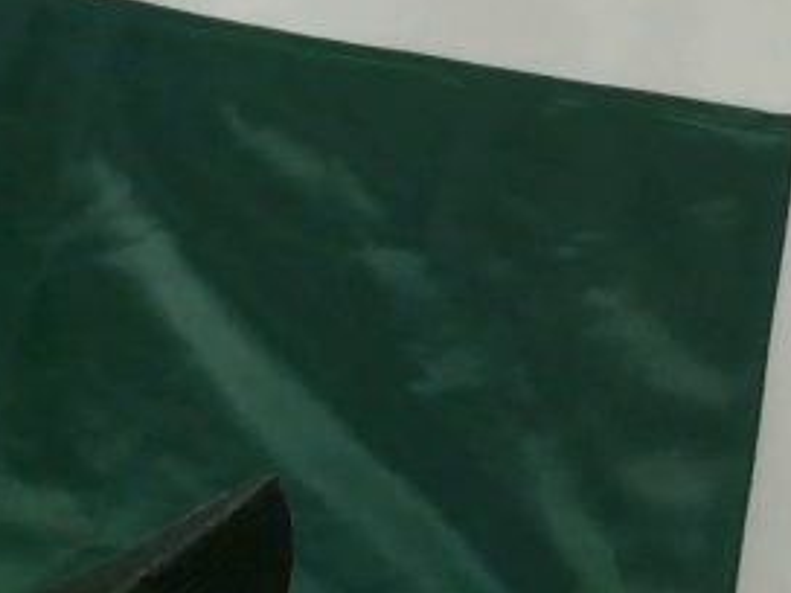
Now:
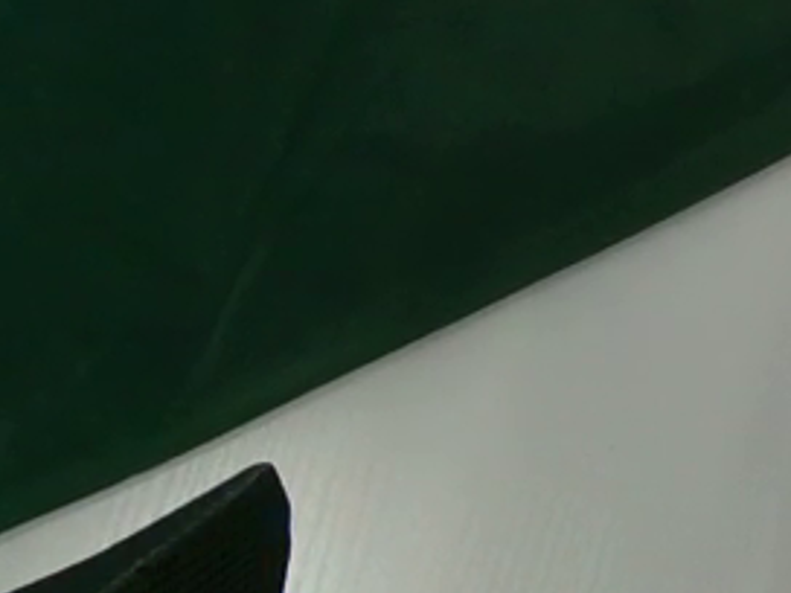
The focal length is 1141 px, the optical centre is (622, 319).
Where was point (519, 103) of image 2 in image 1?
[244, 238]
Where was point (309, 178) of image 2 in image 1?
[38, 350]
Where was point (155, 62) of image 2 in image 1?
out of view
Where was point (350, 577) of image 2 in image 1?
out of view
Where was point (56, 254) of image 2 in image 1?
out of view
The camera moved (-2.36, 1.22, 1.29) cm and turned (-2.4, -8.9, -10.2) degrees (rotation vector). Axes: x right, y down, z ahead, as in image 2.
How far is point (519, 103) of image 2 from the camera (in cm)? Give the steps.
Match in image 1: (244, 238)
Lens distortion: small
With the camera's turn undone = (244, 238) rotated by (2.4, 8.9, 10.2) degrees = (454, 146)
Disparity in x = 454 - 519 = -65 px
Pixels from centre = 454 - 622 = -168 px
Depth = (focal length × move right - pixels from centre × move ahead) / disparity = (1141 × (-2.36) - (-168) × 1.29) / (-65) = (-2692.76 - (-216.72)) / (-65) = -2476.04 / (-65) = 38.1 cm
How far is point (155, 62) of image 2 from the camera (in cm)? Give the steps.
Match in image 1: out of view, so can't triangulate
Depth by eye ≈ 37.9 cm
